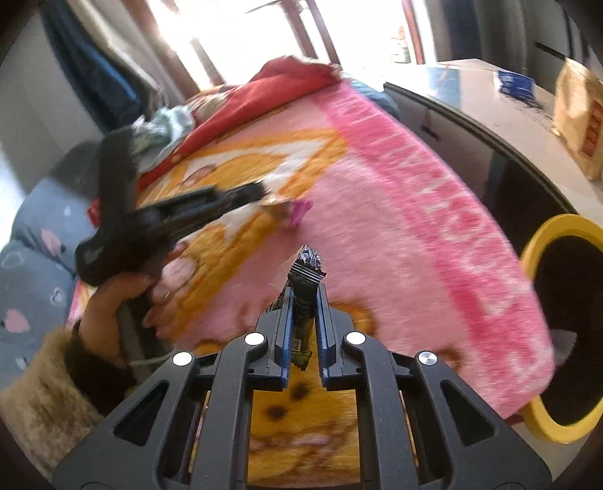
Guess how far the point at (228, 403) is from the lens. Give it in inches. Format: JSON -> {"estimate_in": 1.9}
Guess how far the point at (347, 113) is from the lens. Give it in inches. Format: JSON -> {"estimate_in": 12.6}
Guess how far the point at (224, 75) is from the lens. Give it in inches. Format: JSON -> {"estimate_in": 48.0}
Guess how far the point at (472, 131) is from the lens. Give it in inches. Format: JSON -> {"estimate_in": 17.6}
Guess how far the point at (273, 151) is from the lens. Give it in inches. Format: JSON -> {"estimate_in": 12.7}
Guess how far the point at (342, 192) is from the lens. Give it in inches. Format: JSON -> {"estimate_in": 8.9}
